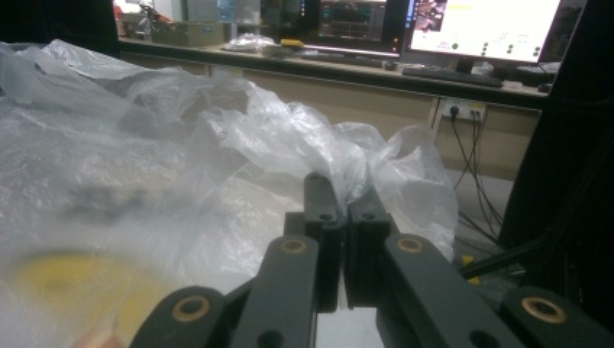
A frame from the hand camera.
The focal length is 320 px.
> Tell me which of the point at (x=607, y=181) and the point at (x=362, y=51) sits nearer to the lens.
a: the point at (x=607, y=181)
b: the point at (x=362, y=51)
a
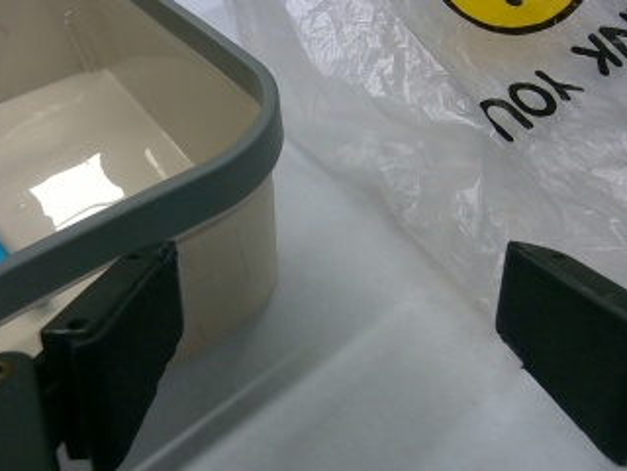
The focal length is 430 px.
> Tell me which of the point at (x=434, y=397) and the point at (x=578, y=203) sits nearer to the lens.
a: the point at (x=434, y=397)
b: the point at (x=578, y=203)
a
